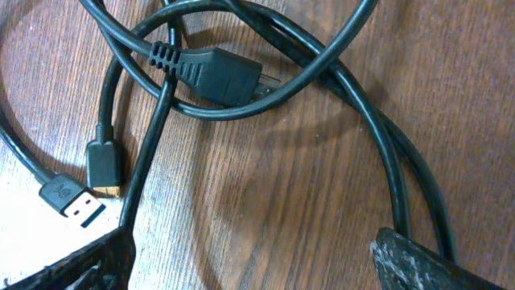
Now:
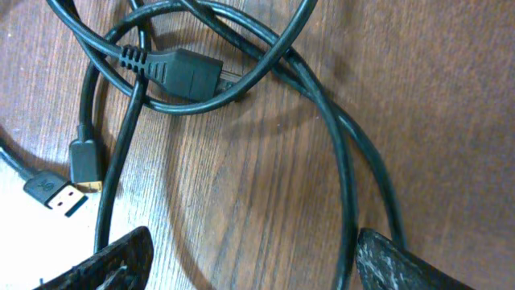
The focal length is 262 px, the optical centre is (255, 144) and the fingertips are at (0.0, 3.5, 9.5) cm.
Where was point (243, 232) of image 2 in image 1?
[273, 250]
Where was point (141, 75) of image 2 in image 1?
[171, 75]
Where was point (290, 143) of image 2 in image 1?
[330, 155]
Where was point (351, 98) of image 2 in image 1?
[400, 109]
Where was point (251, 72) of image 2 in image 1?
[296, 78]
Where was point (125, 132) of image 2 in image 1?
[150, 137]
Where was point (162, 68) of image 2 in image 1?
[197, 68]
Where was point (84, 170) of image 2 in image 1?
[101, 174]
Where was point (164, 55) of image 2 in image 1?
[199, 54]
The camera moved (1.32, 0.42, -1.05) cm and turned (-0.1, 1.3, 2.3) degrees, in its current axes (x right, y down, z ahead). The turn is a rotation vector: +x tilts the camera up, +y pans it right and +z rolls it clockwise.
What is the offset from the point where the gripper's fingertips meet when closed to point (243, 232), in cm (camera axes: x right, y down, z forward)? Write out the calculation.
Same point in image 1: (273, 250)
Lens distortion: small
Without the rotation = (273, 250) rotated by (0.1, -1.3, -2.3) degrees = (271, 249)
Parallax in x = 271 - 243 = 28 px
Pixels from centre = 271 - 255 = 16 px
Depth = (focal length * move right - pixels from centre * move ahead) / parallax = (262 * 1.32 - 16 * (-1.05)) / 28 = (345.84 - (-16.8)) / 28 = 362.64 / 28 = 13.0 cm
Right of the camera = (x - centre x) * depth / focal length = (243 - 255) * 13.0 / 262 = -0.6 cm
Down from the camera = (y - centre y) * depth / focal length = (232 - 144) * 13.0 / 262 = 4.4 cm
From the fingertips = (right, down, depth) - fingertips = (-0.6, 4.4, 13.0) - (0.0, 3.5, 9.5) = (-0.6, 0.9, 3.5) cm
Between the fingers? no
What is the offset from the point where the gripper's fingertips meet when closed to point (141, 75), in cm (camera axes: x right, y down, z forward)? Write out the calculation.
Same point in image 1: (171, 75)
Lens distortion: small
Without the rotation = (171, 75) rotated by (0.1, -1.3, -2.3) degrees = (162, 78)
Parallax in x = 162 - 141 = 21 px
Pixels from centre = 162 - 255 = -93 px
Depth = (focal length * move right - pixels from centre * move ahead) / parallax = (262 * 1.32 - (-93) * (-1.05)) / 21 = (345.84 - 97.65) / 21 = 248.19 / 21 = 11.8 cm
Right of the camera = (x - centre x) * depth / focal length = (141 - 255) * 11.8 / 262 = -5.1 cm
Down from the camera = (y - centre y) * depth / focal length = (75 - 144) * 11.8 / 262 = -3.1 cm
From the fingertips = (right, down, depth) - fingertips = (-5.1, -3.1, 11.8) - (0.0, 3.5, 9.5) = (-5.1, -6.6, 2.3) cm
Between the fingers? no
